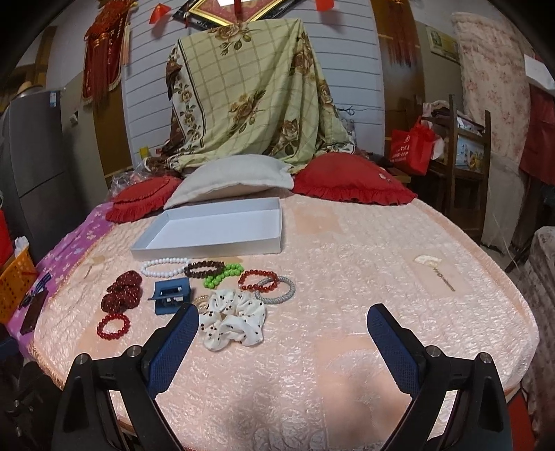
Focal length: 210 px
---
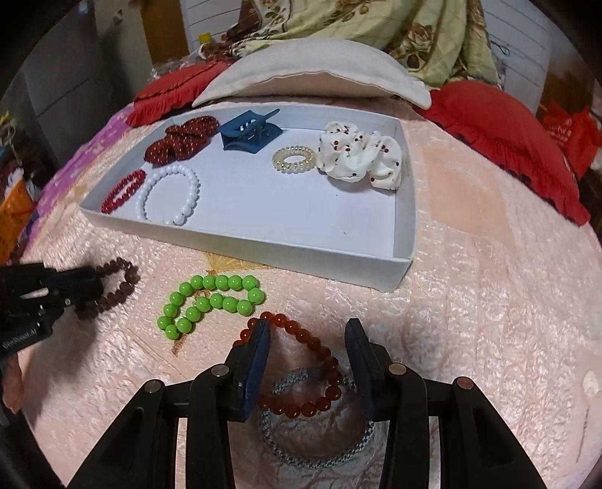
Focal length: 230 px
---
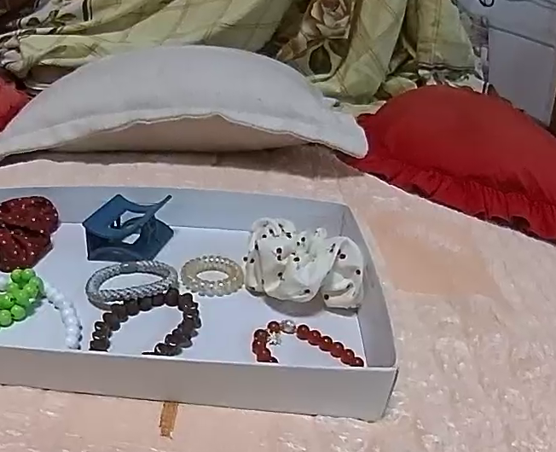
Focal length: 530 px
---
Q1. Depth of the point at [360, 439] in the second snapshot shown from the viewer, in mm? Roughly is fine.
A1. 91

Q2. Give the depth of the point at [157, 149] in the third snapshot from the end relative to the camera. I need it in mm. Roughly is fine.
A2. 1178

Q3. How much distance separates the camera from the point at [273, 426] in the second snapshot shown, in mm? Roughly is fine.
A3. 98

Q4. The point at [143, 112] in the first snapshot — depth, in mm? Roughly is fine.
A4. 1032

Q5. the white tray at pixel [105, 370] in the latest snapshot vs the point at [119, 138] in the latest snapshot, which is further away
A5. point at [119, 138] in the latest snapshot

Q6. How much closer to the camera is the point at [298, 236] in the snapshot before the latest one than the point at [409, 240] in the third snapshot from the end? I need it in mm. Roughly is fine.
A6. 234

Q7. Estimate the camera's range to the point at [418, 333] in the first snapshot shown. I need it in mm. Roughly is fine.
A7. 215

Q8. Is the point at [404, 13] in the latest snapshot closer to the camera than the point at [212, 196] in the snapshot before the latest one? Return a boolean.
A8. false

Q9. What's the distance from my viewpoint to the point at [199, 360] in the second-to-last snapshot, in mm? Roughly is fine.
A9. 118

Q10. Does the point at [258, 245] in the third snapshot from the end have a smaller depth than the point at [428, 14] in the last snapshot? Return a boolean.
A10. true

